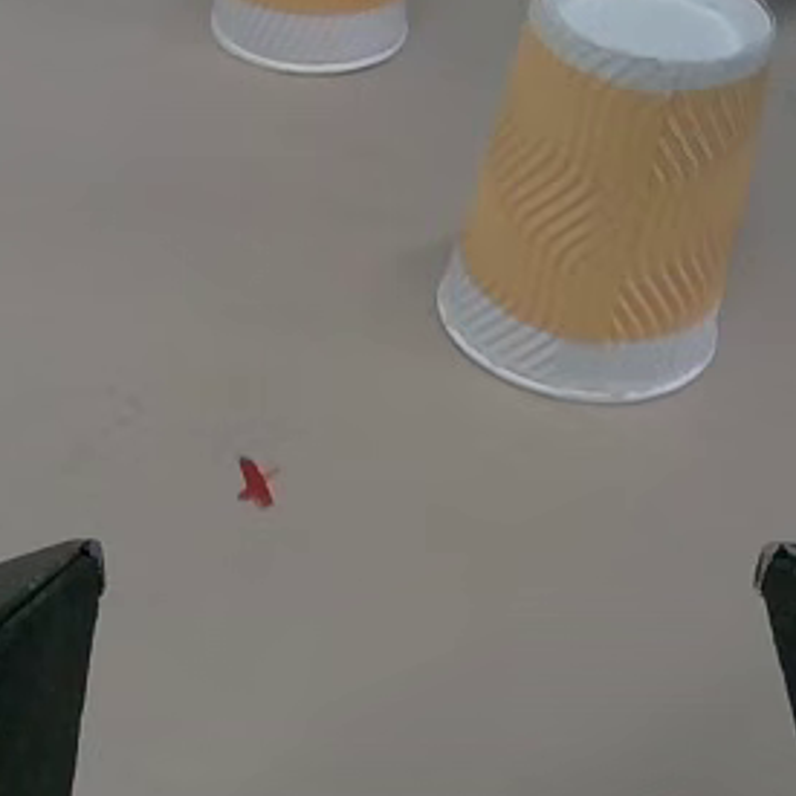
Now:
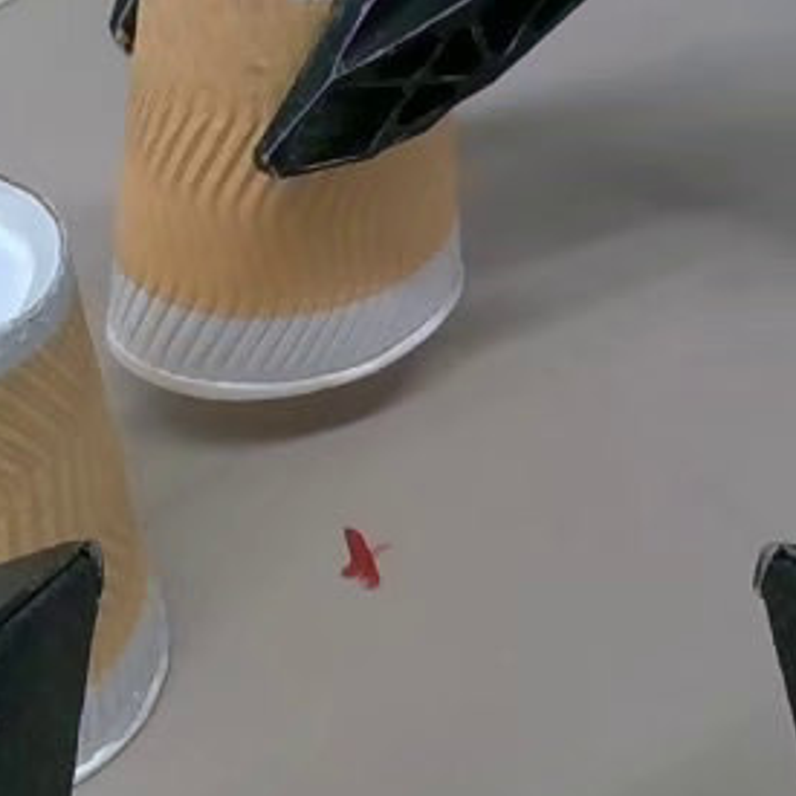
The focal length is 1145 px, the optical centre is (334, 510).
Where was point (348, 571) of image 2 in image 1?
[244, 496]
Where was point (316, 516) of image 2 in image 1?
[206, 445]
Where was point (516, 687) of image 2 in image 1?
[394, 582]
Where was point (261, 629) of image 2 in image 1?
[168, 550]
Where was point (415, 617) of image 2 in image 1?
[303, 530]
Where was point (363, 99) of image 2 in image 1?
moved
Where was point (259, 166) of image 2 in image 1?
moved
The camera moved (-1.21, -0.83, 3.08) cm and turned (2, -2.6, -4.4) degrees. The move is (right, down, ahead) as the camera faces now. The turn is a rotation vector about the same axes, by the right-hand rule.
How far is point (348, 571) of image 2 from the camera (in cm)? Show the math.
Match in image 1: (244, 496)
Lens distortion: small
With the camera's turn undone = (244, 496) rotated by (-2, 2.6, 4.4) degrees = (296, 531)
Shift in x = 296 - 348 = -52 px
Pixels from centre = 296 - 334 = -38 px
Depth = (focal length · move right - pixels from centre · move ahead) / shift = (1145 · (-1.21) - (-38) · 3.08) / (-52) = (-1385.45 - (-117.04)) / (-52) = -1268.41 / (-52) = 24.4 cm
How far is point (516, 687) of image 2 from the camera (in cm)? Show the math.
Match in image 1: (394, 582)
Lens distortion: small
With the camera's turn undone = (394, 582) rotated by (-2, 2.6, 4.4) degrees = (439, 629)
Shift in x = 439 - 516 = -77 px
Pixels from centre = 439 - 334 = 105 px
Depth = (focal length · move right - pixels from centre · move ahead) / shift = (1145 · (-1.21) - 105 · 3.08) / (-77) = (-1385.45 - 323.4) / (-77) = -1708.85 / (-77) = 22.2 cm
